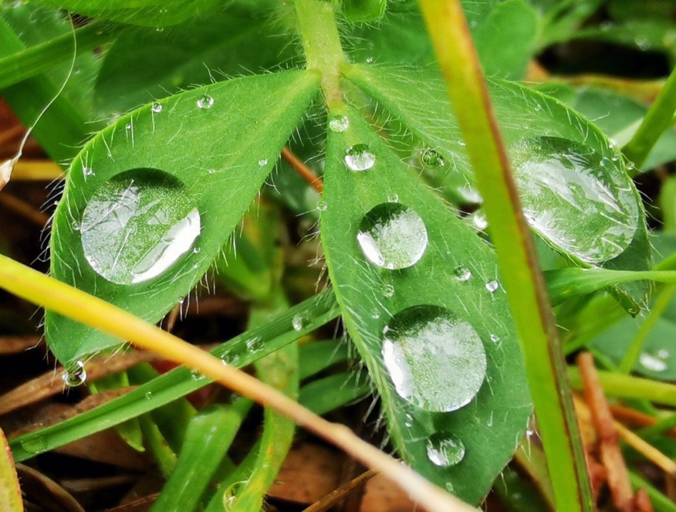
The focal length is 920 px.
How long would the green leaflet located at column 419, row 288 be if I held it up to a ruler?
14 millimeters
Find the depth of the round dew drop located at column 138, row 226.
33 millimeters
